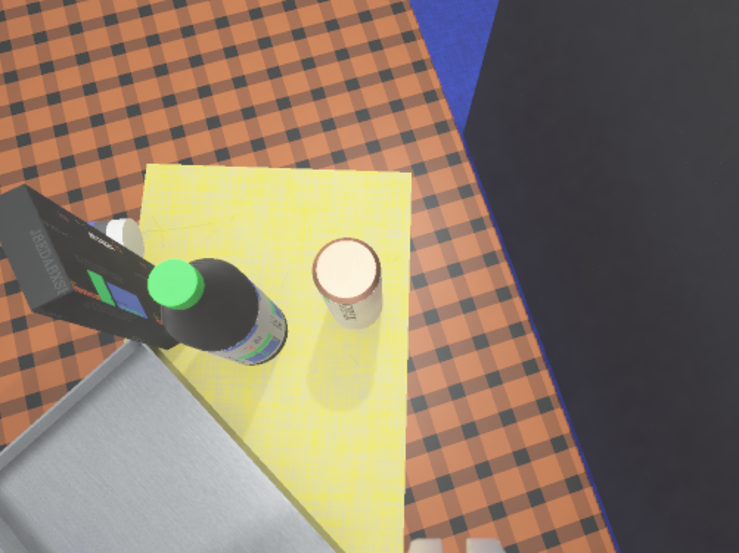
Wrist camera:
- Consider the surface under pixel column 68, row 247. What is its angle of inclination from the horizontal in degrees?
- about 90 deg
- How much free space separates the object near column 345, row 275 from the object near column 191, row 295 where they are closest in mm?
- about 45mm
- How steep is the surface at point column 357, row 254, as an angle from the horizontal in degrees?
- about 1 deg
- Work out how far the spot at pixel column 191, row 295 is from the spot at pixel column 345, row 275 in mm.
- about 117mm
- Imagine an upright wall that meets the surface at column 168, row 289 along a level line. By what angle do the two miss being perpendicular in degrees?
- about 0 deg
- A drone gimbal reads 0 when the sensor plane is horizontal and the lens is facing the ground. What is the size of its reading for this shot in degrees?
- about 15 deg
